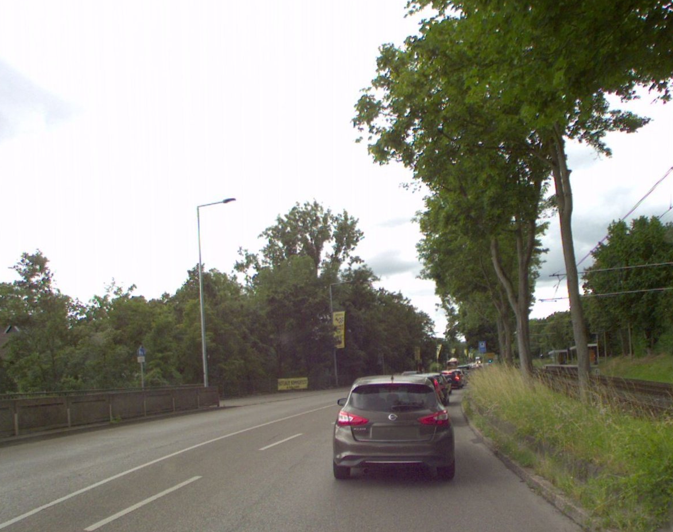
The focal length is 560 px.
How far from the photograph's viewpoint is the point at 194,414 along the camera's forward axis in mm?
22091

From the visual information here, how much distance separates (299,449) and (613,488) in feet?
22.2

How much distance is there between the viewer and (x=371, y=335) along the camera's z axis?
66895mm

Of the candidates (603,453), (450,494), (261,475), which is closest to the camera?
(603,453)

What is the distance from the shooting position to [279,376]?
51551 millimetres

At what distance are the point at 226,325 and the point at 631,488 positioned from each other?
124ft

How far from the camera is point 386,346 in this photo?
66.6 m

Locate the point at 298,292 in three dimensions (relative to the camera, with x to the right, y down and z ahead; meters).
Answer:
(-3.66, 2.68, 54.04)

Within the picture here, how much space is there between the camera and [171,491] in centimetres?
709

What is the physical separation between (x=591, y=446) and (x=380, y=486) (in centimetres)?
273

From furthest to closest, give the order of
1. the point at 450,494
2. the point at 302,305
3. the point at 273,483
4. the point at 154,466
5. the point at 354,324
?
the point at 354,324
the point at 302,305
the point at 154,466
the point at 273,483
the point at 450,494

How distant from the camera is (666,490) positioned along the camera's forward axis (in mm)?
4618

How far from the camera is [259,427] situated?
51.6 ft

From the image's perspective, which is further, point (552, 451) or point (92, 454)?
point (92, 454)

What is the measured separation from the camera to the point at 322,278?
61.6 meters

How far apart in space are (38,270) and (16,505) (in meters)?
24.7

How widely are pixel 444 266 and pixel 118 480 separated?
20.3m

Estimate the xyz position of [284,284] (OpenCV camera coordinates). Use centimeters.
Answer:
(-548, 209, 5960)

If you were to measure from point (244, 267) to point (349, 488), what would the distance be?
69.1 meters

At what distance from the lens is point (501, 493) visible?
22.2 ft

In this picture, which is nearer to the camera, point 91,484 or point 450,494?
point 450,494

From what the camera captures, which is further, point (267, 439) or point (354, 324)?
point (354, 324)

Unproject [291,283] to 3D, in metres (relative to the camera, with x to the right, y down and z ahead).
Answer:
(-4.65, 1.93, 57.76)
